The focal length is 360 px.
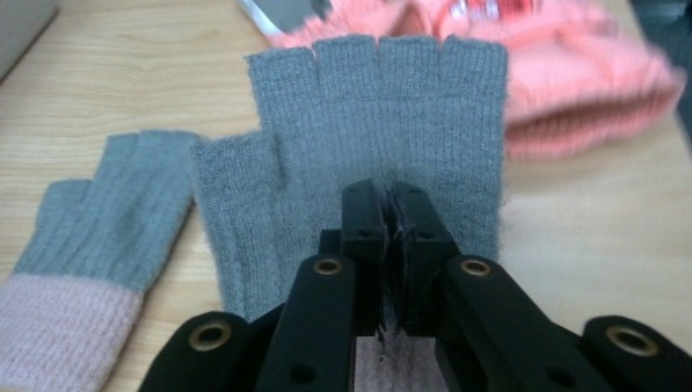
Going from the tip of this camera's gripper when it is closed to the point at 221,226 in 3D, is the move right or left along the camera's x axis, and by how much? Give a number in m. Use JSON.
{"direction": "left", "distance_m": 0.050}

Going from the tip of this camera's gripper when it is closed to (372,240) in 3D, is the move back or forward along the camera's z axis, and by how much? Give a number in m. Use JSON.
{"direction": "back", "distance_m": 0.036}

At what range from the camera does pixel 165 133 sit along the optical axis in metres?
0.240

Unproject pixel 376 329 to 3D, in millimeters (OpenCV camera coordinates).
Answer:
(7, 30, 79)

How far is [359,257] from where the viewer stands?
0.076 meters

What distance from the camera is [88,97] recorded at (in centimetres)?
28.3

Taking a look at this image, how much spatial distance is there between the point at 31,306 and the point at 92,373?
0.055m

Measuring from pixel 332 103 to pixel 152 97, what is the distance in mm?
220

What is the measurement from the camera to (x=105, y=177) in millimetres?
226

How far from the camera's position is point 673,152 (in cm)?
19.2

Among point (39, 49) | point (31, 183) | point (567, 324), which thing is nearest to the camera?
point (567, 324)

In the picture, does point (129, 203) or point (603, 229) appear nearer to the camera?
point (603, 229)

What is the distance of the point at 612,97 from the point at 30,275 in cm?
30.9

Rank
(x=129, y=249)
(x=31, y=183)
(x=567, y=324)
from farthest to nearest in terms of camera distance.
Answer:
(x=31, y=183) > (x=129, y=249) > (x=567, y=324)

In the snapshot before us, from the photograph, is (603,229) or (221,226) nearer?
(221,226)

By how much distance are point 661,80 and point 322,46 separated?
155 millimetres

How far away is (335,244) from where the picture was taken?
8.5 cm

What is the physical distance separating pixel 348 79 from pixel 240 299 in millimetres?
84

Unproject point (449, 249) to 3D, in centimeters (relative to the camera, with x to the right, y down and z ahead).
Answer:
(2.2, 1.1, 7.6)

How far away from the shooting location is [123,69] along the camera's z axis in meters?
0.296

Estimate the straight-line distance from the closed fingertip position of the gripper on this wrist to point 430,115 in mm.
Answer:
37

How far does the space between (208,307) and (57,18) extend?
14.14 inches

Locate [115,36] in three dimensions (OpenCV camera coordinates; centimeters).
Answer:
(-21.1, -14.5, 32.2)

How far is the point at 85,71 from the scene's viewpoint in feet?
0.992

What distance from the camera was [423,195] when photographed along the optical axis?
0.315 feet

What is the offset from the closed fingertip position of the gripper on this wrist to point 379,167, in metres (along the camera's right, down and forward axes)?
(0.003, -0.016, 0.007)

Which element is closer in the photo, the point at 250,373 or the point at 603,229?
the point at 250,373
